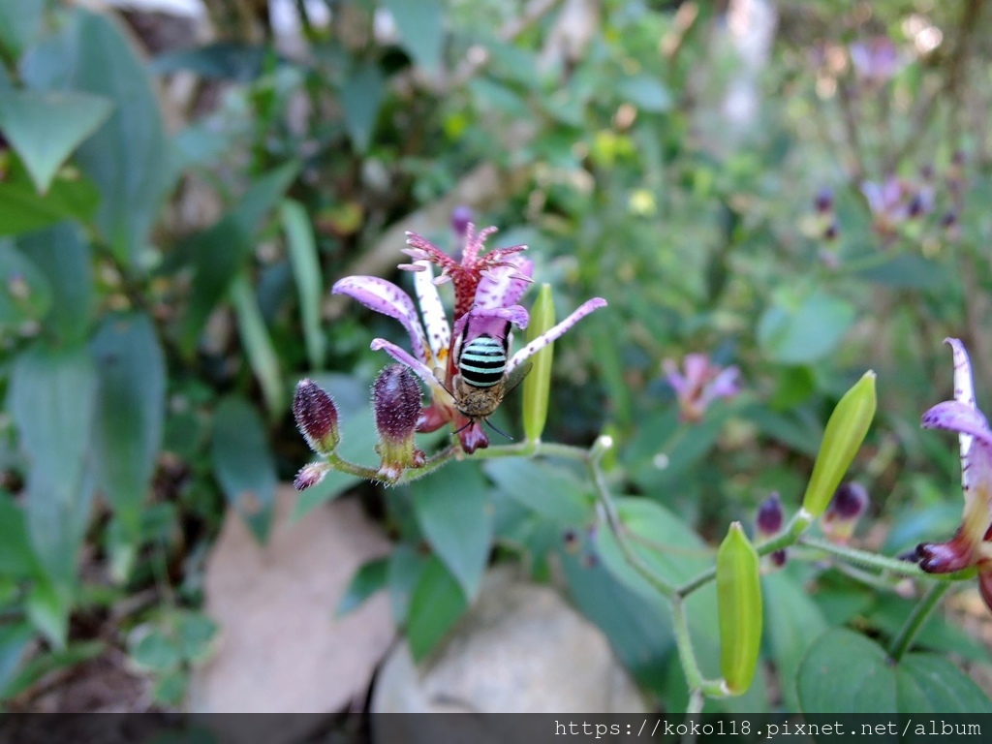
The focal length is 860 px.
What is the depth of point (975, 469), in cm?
19.7
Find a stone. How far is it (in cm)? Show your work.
Location: (293, 617)
Endpoints: (269, 740), (328, 504)
Span in the image = √((328 - 269)² + (740 - 504)²) = 243 px
Physical span ≈ 10.3 cm
Depth = focal length × physical span / span in the image = 860 × 10.3 / 243 = 36.5 cm
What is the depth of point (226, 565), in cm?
38.0
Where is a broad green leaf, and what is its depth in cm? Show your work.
Location: (125, 130)
Endpoints: (77, 9), (145, 249)
Span in the image = √((145 - 77)² + (249 - 9)²) = 249 px
Physical span ≈ 9.5 cm
Depth = focal length × physical span / span in the image = 860 × 9.5 / 249 = 32.8 cm
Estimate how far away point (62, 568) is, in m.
0.306
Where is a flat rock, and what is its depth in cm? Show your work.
Location: (508, 664)
Endpoints: (375, 686), (611, 650)
Span in the image = √((611 - 375)² + (686 - 650)²) = 239 px
Physical span ≈ 8.8 cm
Depth = focal length × physical span / span in the image = 860 × 8.8 / 239 = 31.7 cm
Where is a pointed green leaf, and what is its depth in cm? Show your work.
Location: (127, 414)
Endpoints: (127, 535), (129, 313)
Span in the image = √((129 - 127)² + (535 - 313)²) = 222 px
Physical span ≈ 8.4 cm
Depth = focal length × physical span / span in the image = 860 × 8.4 / 222 = 32.5 cm
